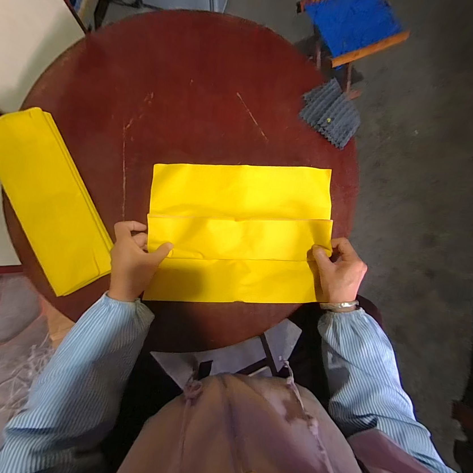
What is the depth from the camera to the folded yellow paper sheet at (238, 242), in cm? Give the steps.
Edge pixels: (148, 233), (332, 233)
Actual span parallel to the image plane: about 35.4 cm
Span in the image = 332 - 148 = 184 px
Focal length: about 210 px
Depth = focal length * actual span / span in the image = 210 * 35.4 / 184 = 40.4 cm
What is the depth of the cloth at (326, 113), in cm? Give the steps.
Edge pixels: (305, 92), (351, 138)
Actual span parallel to the image plane: about 14.5 cm
Span in the image = sqrt((351 - 305)^2 + (138 - 92)^2) = 65 px
Depth = focal length * actual span / span in the image = 210 * 14.5 / 65 = 46.8 cm
